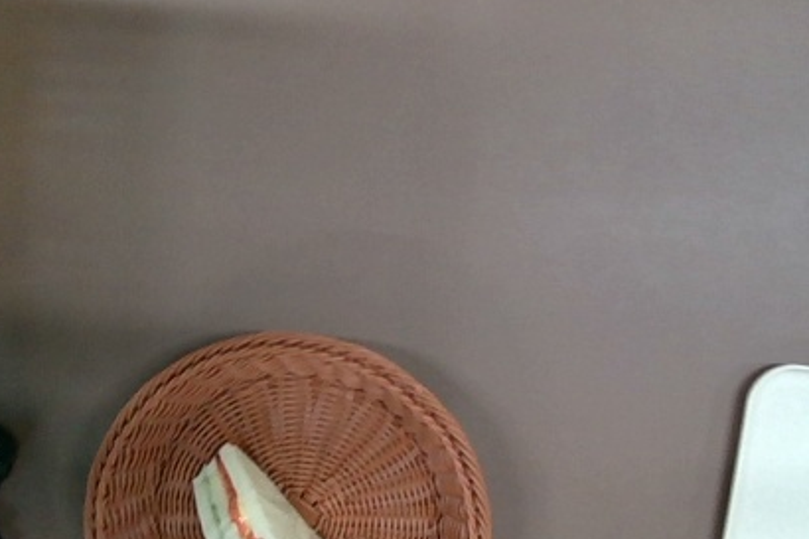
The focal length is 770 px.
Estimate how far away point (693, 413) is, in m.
0.597
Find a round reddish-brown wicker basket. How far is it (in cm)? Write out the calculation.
Location: (369, 457)
Edge pixels: (85, 527), (490, 527)
Span in the image = 490 - 85 = 405 px
Real span ≈ 29.2 cm
Distance = focal length × real span / span in the image = 770 × 29.2 / 405 = 55.5 cm
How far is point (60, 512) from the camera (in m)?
0.604
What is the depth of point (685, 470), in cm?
60.3
